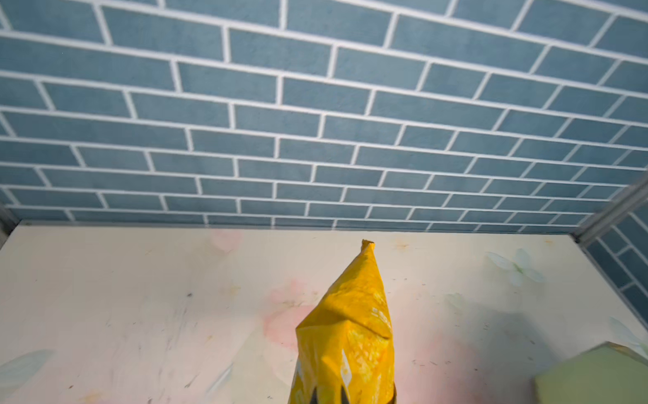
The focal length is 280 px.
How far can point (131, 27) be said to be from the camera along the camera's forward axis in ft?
1.049

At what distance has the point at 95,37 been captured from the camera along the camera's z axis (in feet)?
1.053

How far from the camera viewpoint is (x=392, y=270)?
1.649ft

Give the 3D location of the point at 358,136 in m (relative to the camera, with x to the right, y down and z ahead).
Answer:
(0.052, -0.090, 0.438)

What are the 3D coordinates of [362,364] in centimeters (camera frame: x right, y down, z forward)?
(1.3, 5.0, 8.5)

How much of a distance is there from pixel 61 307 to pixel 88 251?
0.281 ft

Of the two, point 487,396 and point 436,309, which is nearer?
point 487,396

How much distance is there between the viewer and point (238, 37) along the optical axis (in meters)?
0.337

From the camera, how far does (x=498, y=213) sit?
23.96 inches

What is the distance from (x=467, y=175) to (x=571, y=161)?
0.201 meters

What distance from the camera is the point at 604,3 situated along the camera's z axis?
0.361 meters

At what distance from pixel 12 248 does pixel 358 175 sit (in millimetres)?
536

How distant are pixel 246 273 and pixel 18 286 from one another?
304 millimetres

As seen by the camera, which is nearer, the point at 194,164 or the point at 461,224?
the point at 194,164

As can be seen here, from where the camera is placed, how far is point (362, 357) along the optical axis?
0.086m

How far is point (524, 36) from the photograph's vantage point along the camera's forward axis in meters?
0.374

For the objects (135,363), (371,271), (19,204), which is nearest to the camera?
(371,271)
